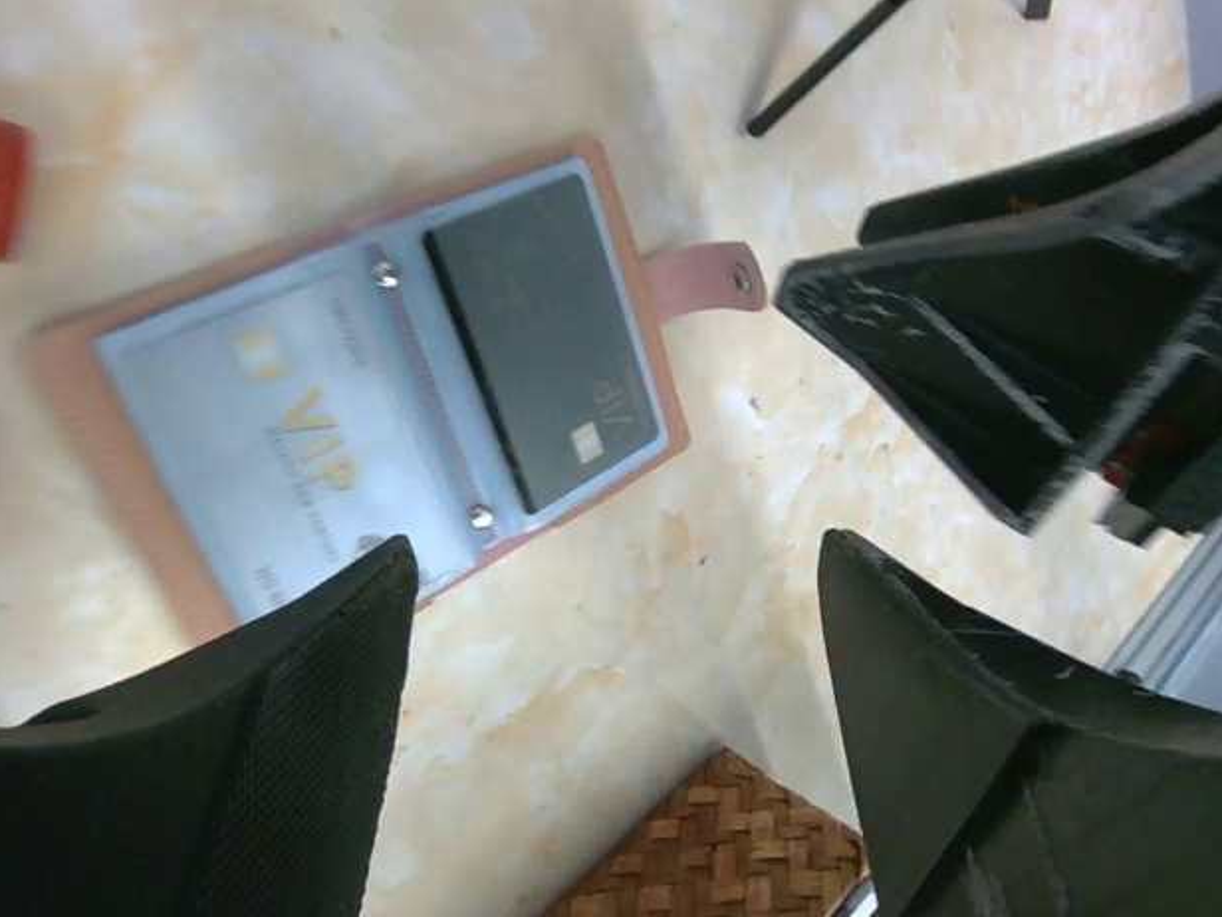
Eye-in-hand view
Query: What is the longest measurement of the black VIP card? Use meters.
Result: 0.086 meters.
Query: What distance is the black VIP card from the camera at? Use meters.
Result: 0.238 meters.
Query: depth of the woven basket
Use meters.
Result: 0.288 meters.
